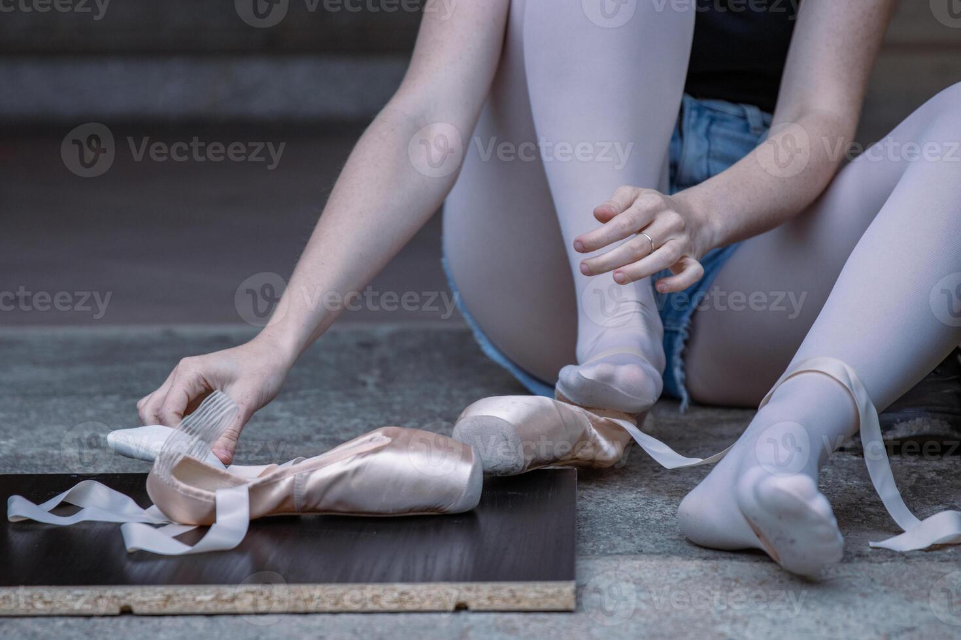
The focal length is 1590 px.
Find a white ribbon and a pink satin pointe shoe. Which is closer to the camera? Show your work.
White ribbon: pixel (665, 450), depth ~ 115.1 cm
Pink satin pointe shoe: pixel (264, 488), depth ~ 103.5 cm
Comparison: 103.5 < 115.1
Closer: pink satin pointe shoe
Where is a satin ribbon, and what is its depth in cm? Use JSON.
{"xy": [145, 517], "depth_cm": 106.1}
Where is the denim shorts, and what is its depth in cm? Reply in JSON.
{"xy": [689, 167], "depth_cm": 144.5}
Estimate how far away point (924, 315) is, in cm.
108.4
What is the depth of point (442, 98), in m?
1.314
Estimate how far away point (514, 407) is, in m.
1.116
